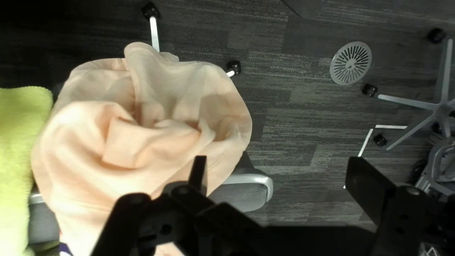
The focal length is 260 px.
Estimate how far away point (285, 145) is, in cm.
155.5
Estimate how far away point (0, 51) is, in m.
1.095
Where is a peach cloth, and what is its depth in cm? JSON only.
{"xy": [150, 110], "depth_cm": 20.8}
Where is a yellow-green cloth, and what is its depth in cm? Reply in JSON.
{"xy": [26, 101], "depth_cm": 24.1}
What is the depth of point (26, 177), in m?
0.193
